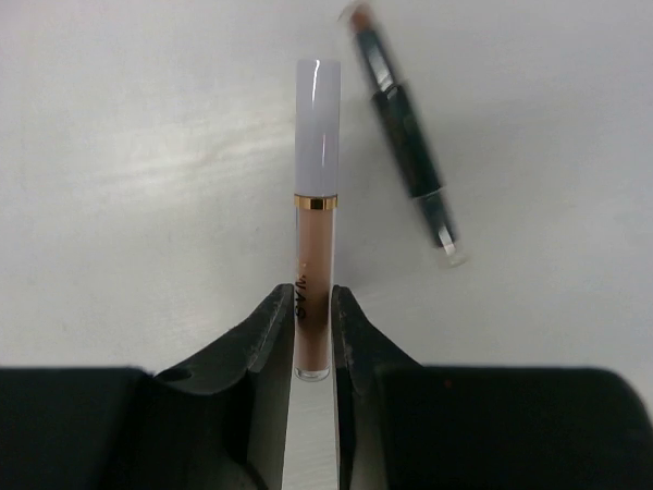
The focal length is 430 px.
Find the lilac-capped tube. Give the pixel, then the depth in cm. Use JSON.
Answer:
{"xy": [315, 212], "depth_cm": 13.8}

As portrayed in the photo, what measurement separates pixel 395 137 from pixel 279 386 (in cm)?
12.3

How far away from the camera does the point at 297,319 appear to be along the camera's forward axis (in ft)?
0.48

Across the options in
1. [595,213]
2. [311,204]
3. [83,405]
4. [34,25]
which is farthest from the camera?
[595,213]

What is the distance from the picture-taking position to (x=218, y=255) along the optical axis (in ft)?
0.66

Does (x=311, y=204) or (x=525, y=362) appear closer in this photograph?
(x=311, y=204)

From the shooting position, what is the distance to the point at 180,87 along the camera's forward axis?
0.607 feet

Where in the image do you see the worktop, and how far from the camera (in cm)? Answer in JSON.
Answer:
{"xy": [116, 142], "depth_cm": 18.8}

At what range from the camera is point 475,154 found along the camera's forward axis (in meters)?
0.20

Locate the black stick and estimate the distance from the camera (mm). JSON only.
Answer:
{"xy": [405, 136], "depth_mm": 184}

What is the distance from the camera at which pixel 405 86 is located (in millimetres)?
190

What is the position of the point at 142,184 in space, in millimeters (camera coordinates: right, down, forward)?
(-83, -27, 192)

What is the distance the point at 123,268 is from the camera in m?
0.20

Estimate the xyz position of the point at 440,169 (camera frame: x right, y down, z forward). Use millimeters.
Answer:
(53, -35, 198)

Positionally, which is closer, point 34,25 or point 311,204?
point 311,204

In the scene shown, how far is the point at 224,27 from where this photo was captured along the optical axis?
181 millimetres

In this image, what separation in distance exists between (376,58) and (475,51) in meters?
0.05

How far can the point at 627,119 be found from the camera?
19.9 centimetres

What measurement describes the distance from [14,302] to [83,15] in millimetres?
133

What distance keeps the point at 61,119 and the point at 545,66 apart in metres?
0.22
